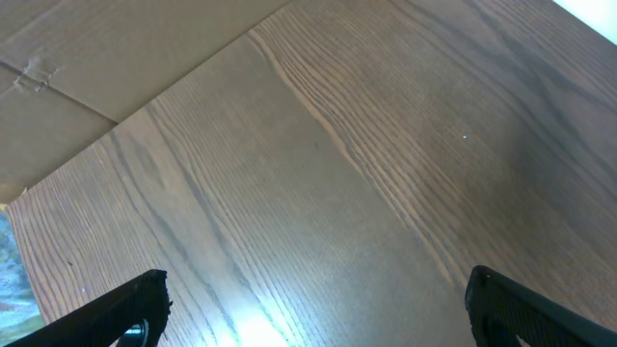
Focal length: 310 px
Operator: From where this photo was taken, how far away is point (543, 194)?
Robot: 35.7cm
Operator: How far from the camera would you say point (399, 250) is?
Robot: 36.4cm
Operator: Given point (122, 314) and point (116, 250), return the one farther from the camera.
Robot: point (116, 250)
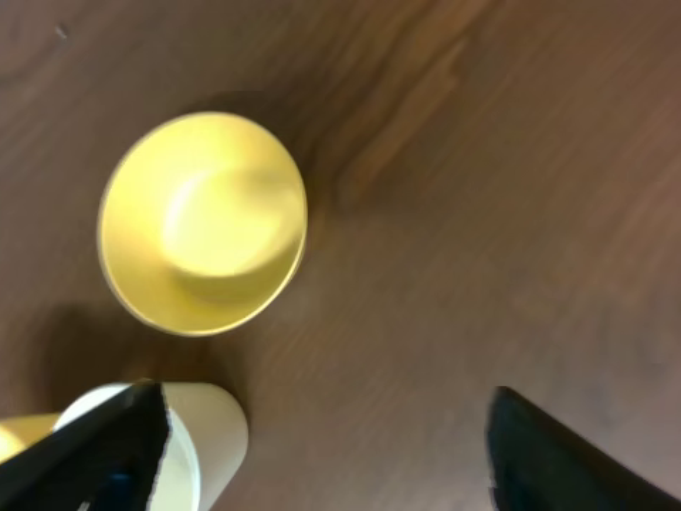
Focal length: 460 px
Operator: From where this photo was taken, how far away is point (60, 484)?
Robot: 6.4cm
Operator: How far from the camera would you say point (176, 459) is?
Robot: 19.1cm
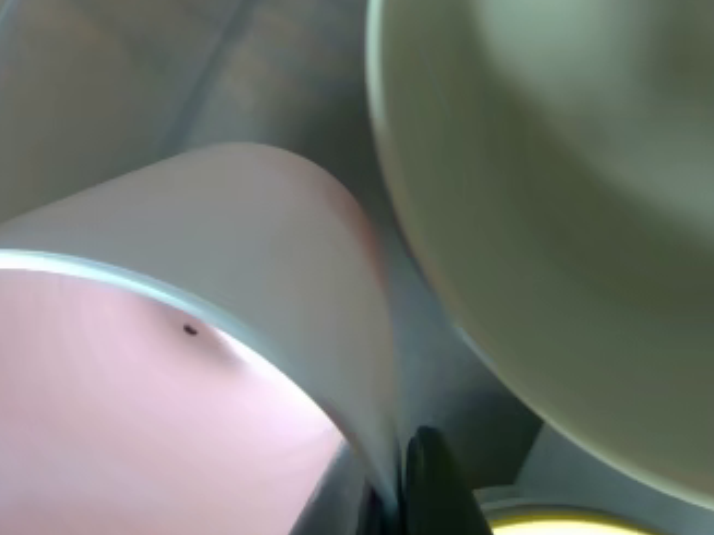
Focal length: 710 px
Operator: From where this photo was taken, how far away is point (426, 99)?
Robot: 14.4cm
Operator: How far from the camera would you say point (289, 88) is?
Robot: 22.1cm
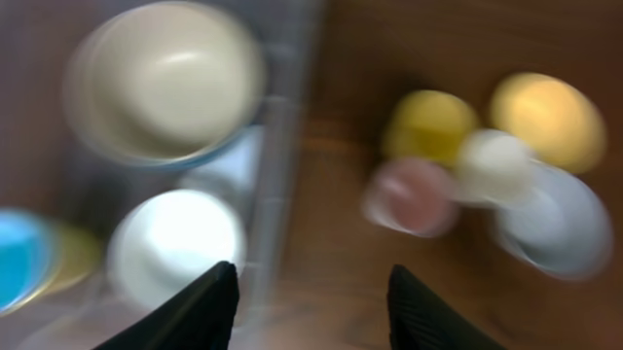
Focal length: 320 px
Operator: From where this photo was taken, how far away is point (404, 241)?
Robot: 38.6cm
Operator: How far from the camera would you say point (557, 22) is?
Robot: 47.8cm
